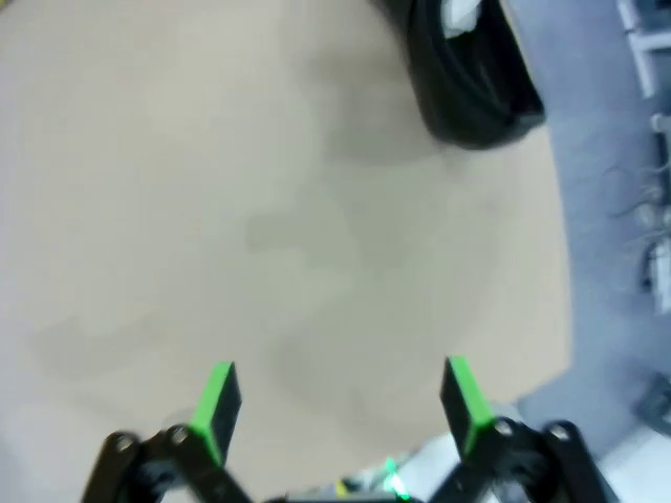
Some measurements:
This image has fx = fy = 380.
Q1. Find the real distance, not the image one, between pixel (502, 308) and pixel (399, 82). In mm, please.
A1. 237 mm

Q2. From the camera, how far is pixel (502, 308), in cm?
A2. 35.6 cm

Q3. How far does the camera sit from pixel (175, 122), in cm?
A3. 26.0 cm

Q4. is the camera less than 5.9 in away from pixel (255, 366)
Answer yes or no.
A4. No

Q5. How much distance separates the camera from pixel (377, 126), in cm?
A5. 28.6 cm

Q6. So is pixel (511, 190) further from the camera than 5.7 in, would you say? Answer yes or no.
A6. Yes

